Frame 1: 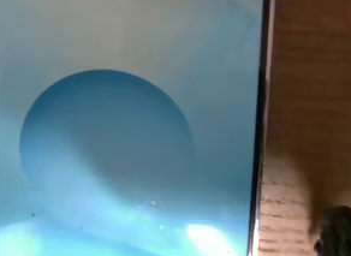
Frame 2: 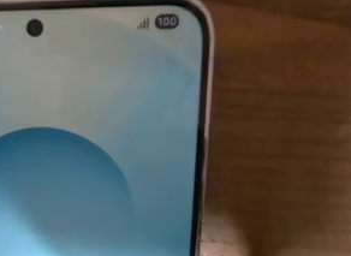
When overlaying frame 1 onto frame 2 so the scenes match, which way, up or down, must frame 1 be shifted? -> down
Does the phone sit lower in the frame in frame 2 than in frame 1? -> yes
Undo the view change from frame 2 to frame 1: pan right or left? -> right
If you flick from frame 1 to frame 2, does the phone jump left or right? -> left
